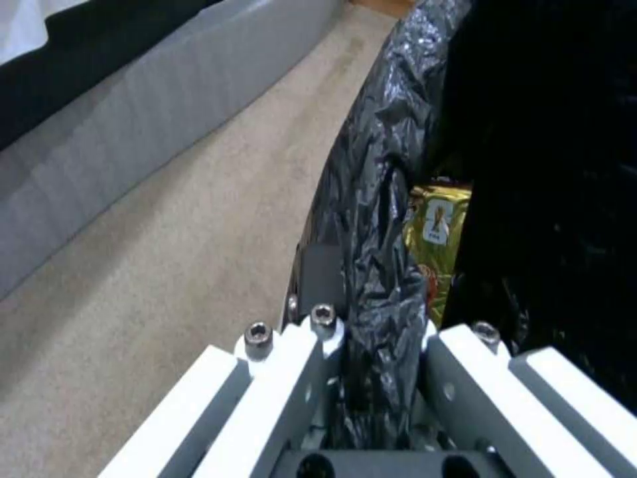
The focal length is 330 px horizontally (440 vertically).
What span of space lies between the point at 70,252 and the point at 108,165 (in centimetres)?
12.6

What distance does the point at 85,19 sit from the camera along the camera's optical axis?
414mm

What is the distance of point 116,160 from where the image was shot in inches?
22.07

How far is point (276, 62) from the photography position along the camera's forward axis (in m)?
0.82

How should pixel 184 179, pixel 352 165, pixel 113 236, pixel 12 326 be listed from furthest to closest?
1. pixel 184 179
2. pixel 113 236
3. pixel 12 326
4. pixel 352 165

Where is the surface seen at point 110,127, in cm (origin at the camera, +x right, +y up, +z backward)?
(-34.4, 13.7, -52.6)

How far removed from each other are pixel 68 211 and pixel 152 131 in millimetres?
172

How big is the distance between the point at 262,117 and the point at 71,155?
15.64 inches

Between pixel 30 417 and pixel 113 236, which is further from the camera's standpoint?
pixel 113 236

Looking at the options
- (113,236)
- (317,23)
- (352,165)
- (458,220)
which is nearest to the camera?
(352,165)

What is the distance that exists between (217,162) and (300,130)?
0.20 m

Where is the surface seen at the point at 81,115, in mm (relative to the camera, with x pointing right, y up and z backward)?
(-357, 138, -480)

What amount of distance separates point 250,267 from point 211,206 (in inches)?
5.34

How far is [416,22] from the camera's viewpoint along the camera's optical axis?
134 millimetres

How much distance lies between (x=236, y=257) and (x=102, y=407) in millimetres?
250

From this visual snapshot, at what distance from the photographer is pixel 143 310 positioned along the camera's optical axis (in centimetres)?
50.2

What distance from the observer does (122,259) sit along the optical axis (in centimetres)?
54.2

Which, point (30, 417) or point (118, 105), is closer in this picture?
point (30, 417)

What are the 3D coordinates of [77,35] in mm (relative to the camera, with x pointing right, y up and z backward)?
(-311, 195, -410)

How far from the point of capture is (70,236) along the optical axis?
0.54m

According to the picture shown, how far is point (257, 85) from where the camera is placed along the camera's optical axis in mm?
787

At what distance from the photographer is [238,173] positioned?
675mm

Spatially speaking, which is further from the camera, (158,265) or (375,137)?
(158,265)
